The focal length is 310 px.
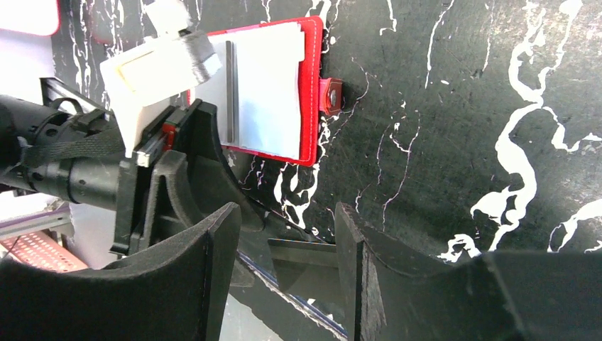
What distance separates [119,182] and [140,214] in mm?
27

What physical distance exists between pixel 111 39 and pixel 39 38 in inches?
11.71

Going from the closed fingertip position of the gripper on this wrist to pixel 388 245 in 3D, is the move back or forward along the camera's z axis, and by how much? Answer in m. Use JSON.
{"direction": "back", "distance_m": 0.058}

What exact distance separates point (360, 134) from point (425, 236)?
7.7 cm

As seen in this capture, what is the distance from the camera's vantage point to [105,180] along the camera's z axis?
0.627 ft

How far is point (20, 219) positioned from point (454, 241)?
0.81 metres

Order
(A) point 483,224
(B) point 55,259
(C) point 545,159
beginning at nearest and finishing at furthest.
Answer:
(C) point 545,159 < (A) point 483,224 < (B) point 55,259

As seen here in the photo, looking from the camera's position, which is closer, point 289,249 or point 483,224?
point 483,224

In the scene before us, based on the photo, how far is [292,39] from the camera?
21.6cm

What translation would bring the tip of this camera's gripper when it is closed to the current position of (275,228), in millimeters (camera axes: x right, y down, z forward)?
(-16, 32, 128)

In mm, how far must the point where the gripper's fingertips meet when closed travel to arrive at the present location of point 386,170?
84

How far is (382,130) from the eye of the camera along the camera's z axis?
0.20m

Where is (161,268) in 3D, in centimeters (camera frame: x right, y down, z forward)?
(-3.2, 2.2, 6.9)

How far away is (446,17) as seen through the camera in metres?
0.16

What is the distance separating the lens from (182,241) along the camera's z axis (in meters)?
0.10

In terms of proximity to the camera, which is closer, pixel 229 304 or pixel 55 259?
pixel 229 304

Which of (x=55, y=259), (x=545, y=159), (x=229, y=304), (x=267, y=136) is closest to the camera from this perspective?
(x=545, y=159)

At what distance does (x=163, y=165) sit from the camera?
0.548ft

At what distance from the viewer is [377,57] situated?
0.19m

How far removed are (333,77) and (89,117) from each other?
0.16 meters

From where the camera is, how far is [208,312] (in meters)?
0.09

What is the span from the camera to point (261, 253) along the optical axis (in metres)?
0.30

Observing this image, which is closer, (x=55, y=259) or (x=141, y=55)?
(x=141, y=55)

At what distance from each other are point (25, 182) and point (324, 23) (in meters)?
0.22

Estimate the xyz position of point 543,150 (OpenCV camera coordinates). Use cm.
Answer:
(11.8, -1.1, 14.9)

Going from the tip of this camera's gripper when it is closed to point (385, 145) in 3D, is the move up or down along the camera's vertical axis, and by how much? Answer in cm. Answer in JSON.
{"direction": "up", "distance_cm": 3.5}

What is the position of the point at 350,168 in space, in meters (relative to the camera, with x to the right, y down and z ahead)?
(0.034, -0.004, 0.218)
